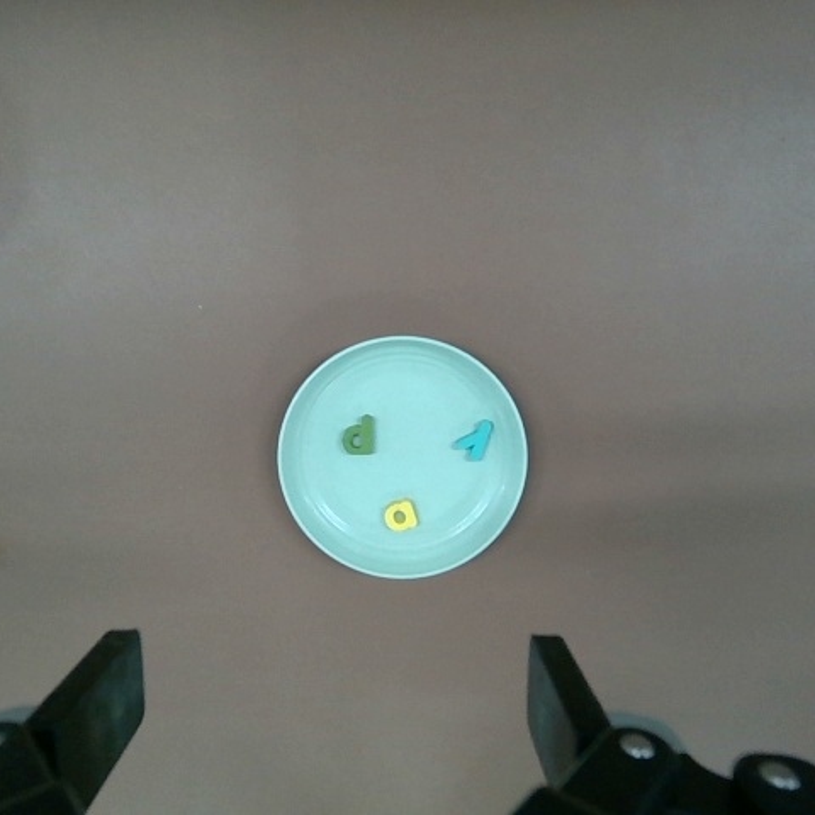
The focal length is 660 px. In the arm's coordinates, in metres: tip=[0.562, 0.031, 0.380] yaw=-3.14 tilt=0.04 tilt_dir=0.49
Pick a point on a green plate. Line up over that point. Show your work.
Green plate: pixel (415, 382)
Going straight down, the gripper lands at: (384, 420)
Error right in the image ≈ 0.025 m
Error up in the image ≈ 0.030 m
Image right, in the arm's axes = (cos(yaw), sin(yaw)) = (cos(-3.14), sin(-3.14)) = (-1.000, -0.002)
Image up, in the arm's axes = (-sin(yaw), cos(yaw)) = (0.002, -1.000)
Move = error right × image right + error up × image up = 0.025 × (-1.000, -0.002) + 0.030 × (0.002, -1.000) = (-0.025, -0.030) m
Target = tip + move = (0.562, 0.031) + (-0.025, -0.030) = (0.537, 0.001) m
Length of the move = √((-0.025)² + (-0.030)²) = 0.039 m
Lined up already (within 0.02 m)? 0.039 ≥ 0.02, so no
